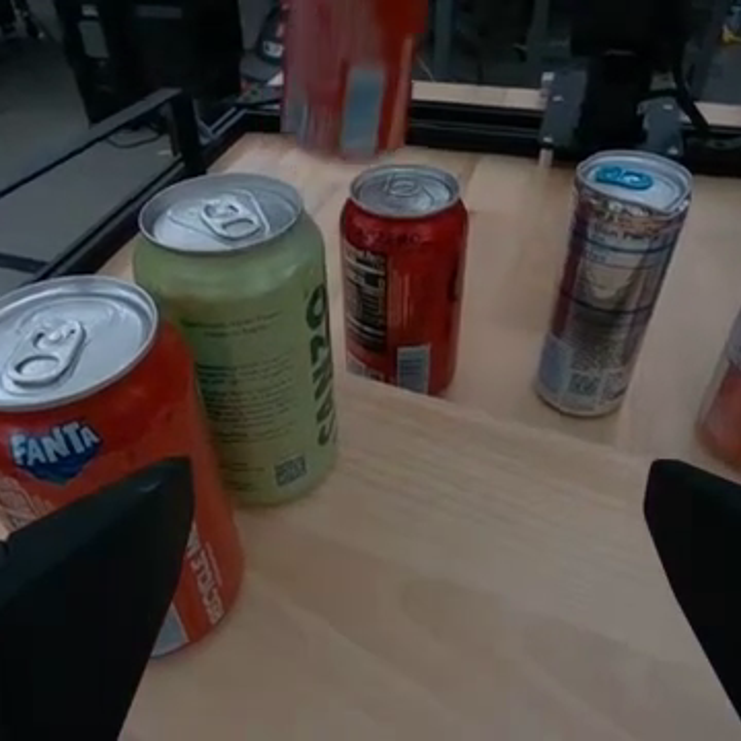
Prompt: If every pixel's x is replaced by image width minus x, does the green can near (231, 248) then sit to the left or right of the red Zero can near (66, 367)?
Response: left

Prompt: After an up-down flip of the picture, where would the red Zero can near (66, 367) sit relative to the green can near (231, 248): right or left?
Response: left

